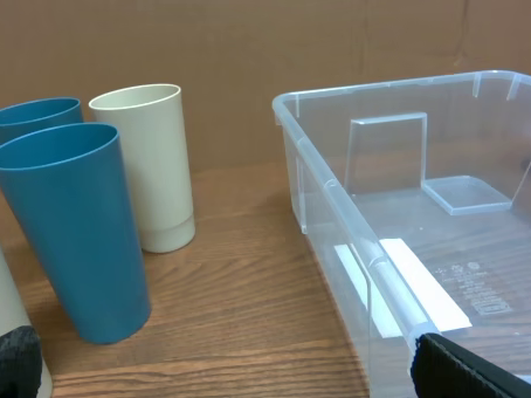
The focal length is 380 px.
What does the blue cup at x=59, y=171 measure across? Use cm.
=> around 7 cm
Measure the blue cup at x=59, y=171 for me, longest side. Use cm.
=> around 18 cm
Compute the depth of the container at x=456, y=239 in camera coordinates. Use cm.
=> around 38 cm
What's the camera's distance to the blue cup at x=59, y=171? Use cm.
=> around 23 cm
